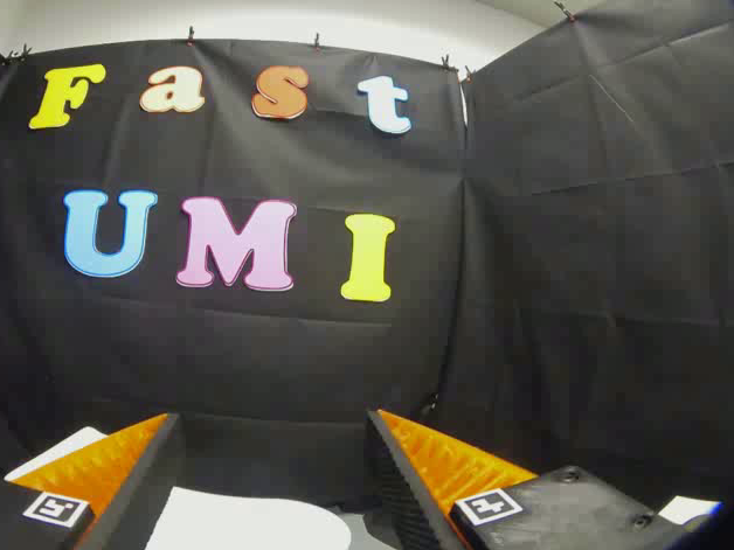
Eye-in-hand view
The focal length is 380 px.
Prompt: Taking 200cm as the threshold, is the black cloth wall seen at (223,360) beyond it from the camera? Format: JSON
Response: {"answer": false}

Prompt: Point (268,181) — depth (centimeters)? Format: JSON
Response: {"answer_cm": 112.1}

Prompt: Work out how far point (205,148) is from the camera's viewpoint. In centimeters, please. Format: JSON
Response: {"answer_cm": 106.9}

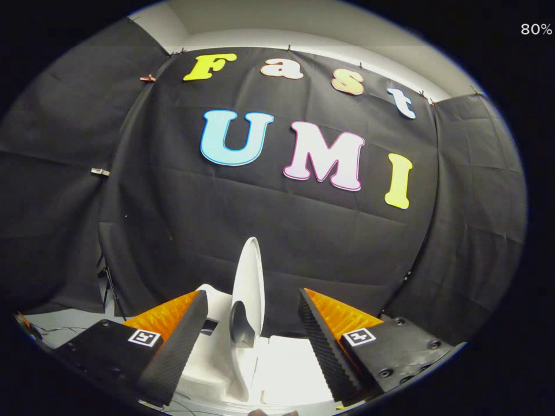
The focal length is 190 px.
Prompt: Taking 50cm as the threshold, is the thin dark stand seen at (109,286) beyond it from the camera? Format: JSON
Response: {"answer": true}

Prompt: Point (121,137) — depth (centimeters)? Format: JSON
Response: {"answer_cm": 66.8}

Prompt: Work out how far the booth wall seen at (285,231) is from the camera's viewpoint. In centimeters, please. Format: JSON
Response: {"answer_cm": 75.1}

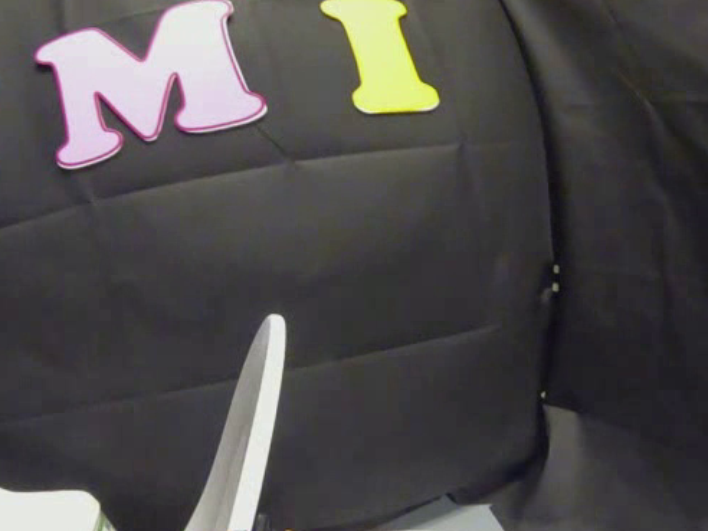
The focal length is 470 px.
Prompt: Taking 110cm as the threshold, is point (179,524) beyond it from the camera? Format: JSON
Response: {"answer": false}

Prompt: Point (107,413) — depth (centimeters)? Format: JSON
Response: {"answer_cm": 66.4}

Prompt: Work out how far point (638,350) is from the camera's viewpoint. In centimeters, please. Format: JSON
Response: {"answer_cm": 79.3}

